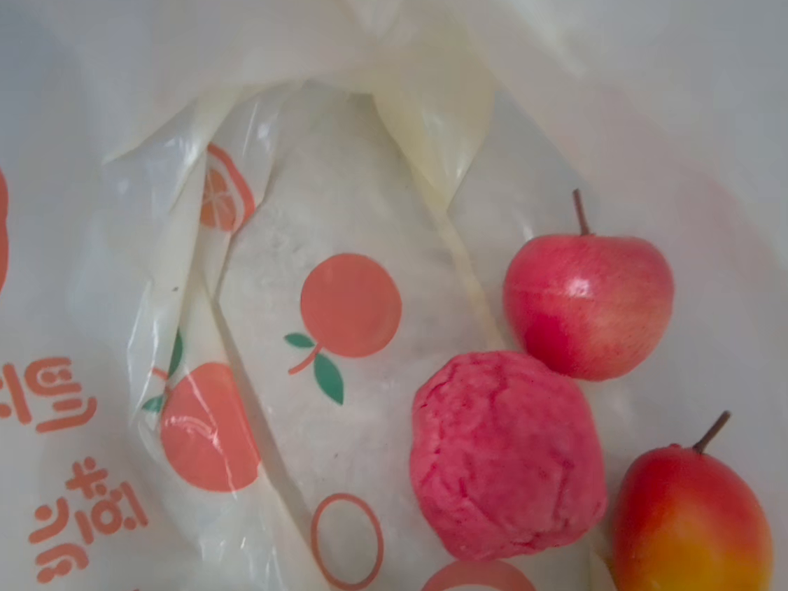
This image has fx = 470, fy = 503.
**Question:** In a left-right mirrored copy of the photo, which side of the pink wrinkly fruit located at (x=505, y=457) is the red-yellow oval fruit located at (x=693, y=565) on, right or left?
**Answer:** left

**Question:** Suppose I rotate this shot 90° counterclockwise to make it portrait. Will the red-yellow oval fruit located at (x=693, y=565) sit higher or lower in the frame than the pink wrinkly fruit located at (x=505, y=457)?
**Answer:** higher

**Question:** Turn the image a quarter turn counterclockwise. Which of the red-yellow oval fruit located at (x=693, y=565) or the red round fruit located at (x=589, y=307) would then be further left?
**Answer:** the red round fruit

